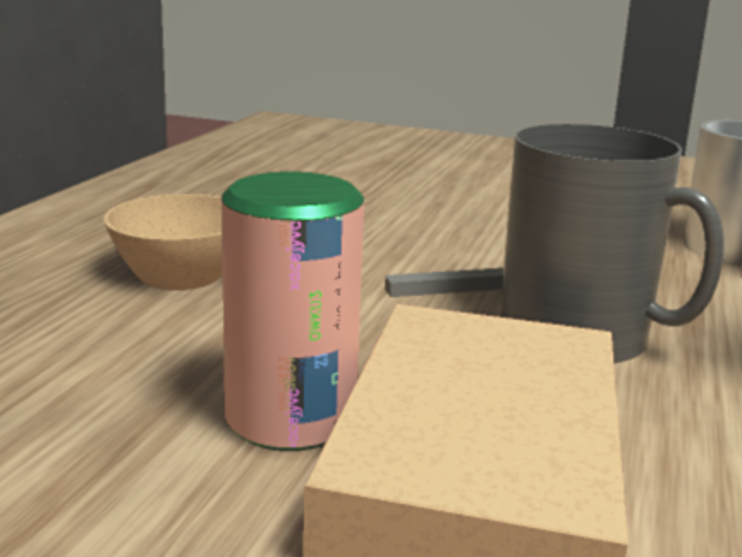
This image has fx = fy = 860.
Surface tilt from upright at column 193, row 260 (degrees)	25°
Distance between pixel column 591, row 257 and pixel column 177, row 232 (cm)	30.9 cm
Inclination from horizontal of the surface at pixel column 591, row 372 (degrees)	0°
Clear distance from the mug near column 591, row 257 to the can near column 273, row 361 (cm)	12.4 cm
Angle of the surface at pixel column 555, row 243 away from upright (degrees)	1°
